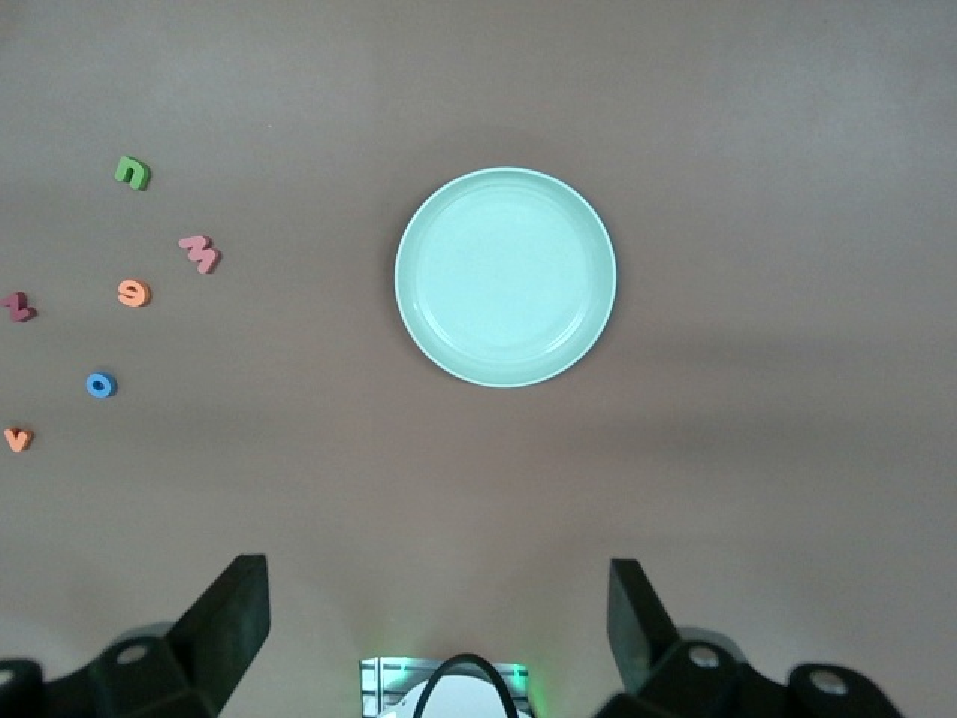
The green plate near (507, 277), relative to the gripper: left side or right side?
right
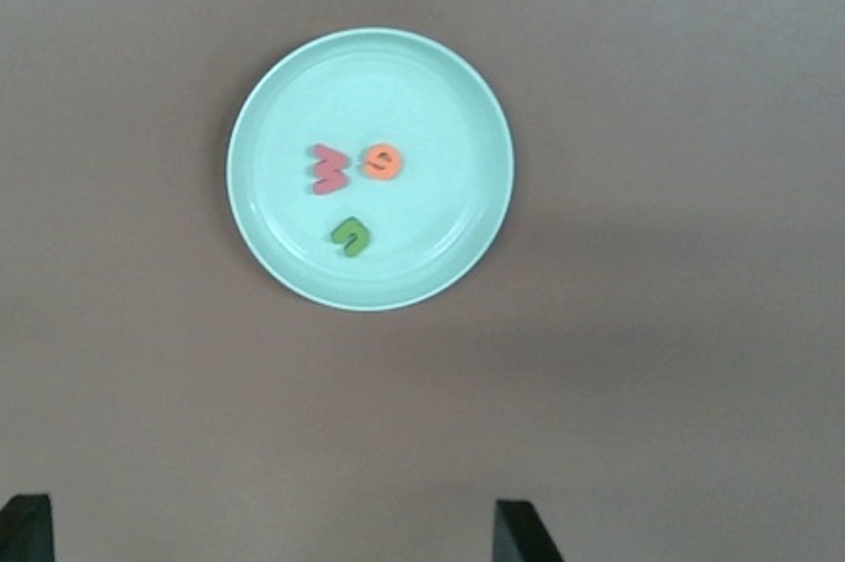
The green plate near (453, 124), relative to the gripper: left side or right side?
right
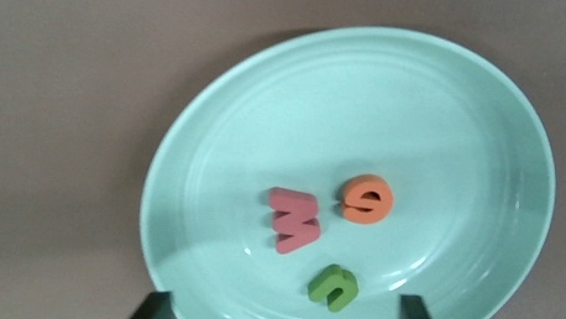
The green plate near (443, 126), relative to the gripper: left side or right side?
right
